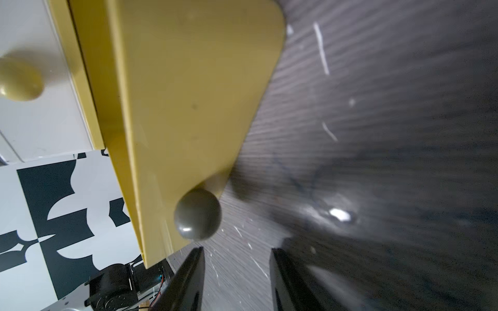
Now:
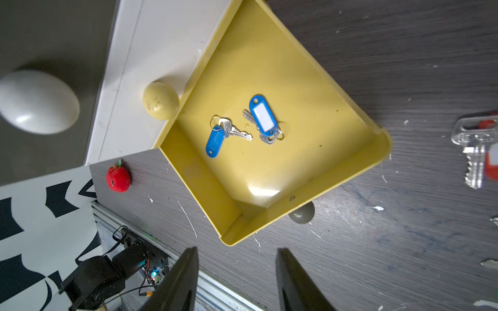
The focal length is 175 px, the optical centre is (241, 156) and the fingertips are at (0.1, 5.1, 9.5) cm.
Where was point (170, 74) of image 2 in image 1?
[20, 48]
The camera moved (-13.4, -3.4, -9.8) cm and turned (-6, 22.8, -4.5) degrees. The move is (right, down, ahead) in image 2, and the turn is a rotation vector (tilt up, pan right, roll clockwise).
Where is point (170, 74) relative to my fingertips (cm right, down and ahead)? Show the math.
Same point in image 1: (20, 48)
Lens distortion: small
Without the rotation = (20, 48) rotated by (6, -22.8, 4.5) degrees = (-460, -222)
Disparity in x = -460 − 170 = -630 px
Pixels from centre = -460 − 241 = -701 px
Depth = (focal length × move right − pixels from centre × move ahead) / disparity = (175 × (-13.4) − (-701) × (-9.8)) / (-630) = (-2345 − 6869.8) / (-630) = -9214.8 / (-630) = 14.6 cm
Right of the camera ≈ -5.9 cm
Down from the camera ≈ -6.4 cm
Offset = (right, down, depth) − fingertips = (-5.9, -6.4, 14.6) − (0.1, 5.1, 9.5) = (-6.0, -11.5, 5.1) cm
Between the fingers? no
